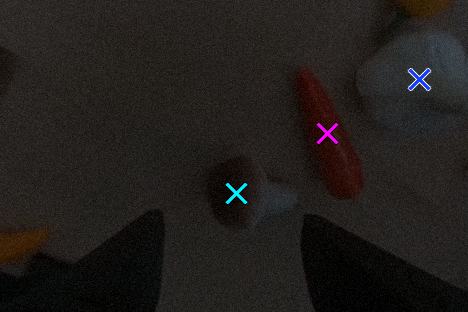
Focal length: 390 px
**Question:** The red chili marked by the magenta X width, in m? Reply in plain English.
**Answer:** Best guess: 0.014 m.

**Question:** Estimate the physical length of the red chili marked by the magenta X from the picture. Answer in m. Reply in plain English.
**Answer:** around 0.052 m

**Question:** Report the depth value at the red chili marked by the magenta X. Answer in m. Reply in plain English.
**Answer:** The depth is 0.138 m.

